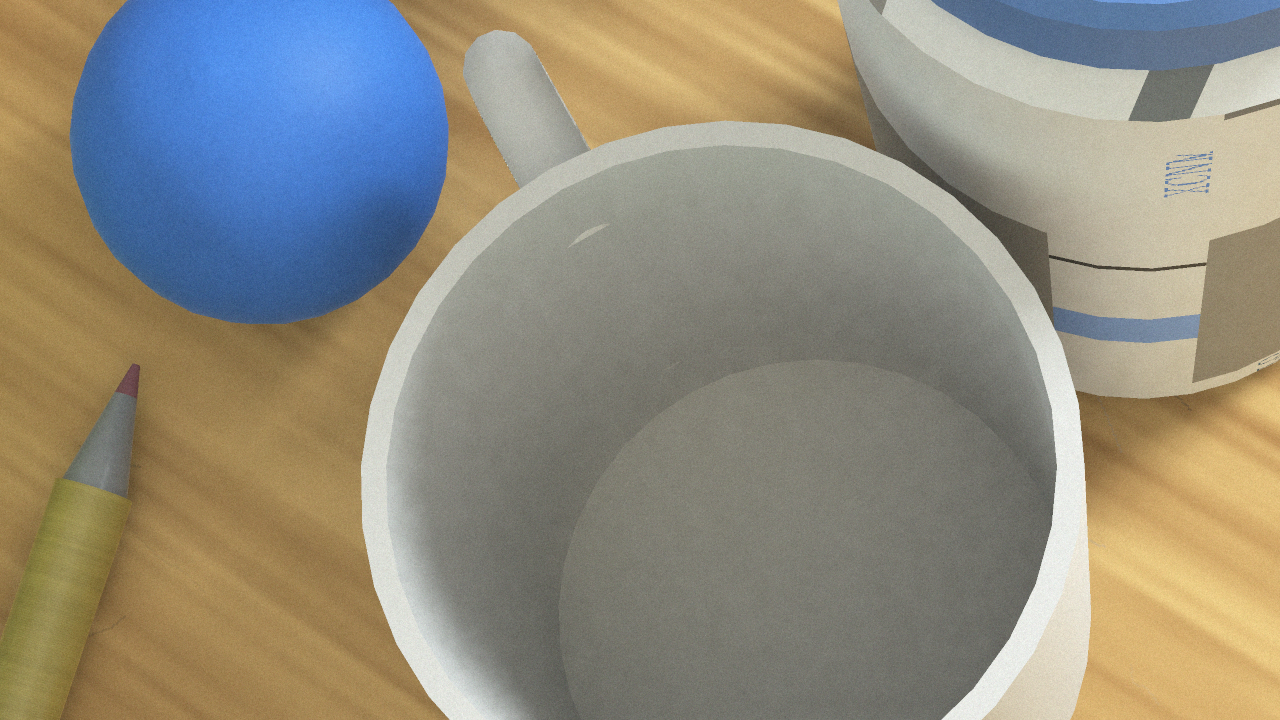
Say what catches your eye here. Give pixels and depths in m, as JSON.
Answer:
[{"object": "ball", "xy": [259, 150], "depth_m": 0.375}]

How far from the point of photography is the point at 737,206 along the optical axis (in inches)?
13.04

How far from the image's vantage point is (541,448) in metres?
0.372

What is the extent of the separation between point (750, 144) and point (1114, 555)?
116 millimetres

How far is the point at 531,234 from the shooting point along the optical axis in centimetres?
31.7

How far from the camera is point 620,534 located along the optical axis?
1.323 feet

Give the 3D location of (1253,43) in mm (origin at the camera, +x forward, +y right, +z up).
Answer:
(266, 61, 32)

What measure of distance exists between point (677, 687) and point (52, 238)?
12.9 centimetres

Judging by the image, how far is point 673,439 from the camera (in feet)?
1.330

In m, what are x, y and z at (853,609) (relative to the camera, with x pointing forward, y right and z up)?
(0.394, 0.032, -0.037)

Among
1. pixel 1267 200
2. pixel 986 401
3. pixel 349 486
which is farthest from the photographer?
pixel 349 486

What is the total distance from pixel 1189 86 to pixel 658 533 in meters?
0.150

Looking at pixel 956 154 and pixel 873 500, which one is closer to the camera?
pixel 956 154

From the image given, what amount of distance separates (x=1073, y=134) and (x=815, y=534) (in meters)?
0.126

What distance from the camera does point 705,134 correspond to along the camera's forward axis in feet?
1.017

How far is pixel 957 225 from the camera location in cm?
30.2

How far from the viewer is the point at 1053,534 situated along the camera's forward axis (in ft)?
0.956

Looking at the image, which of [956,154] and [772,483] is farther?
[772,483]
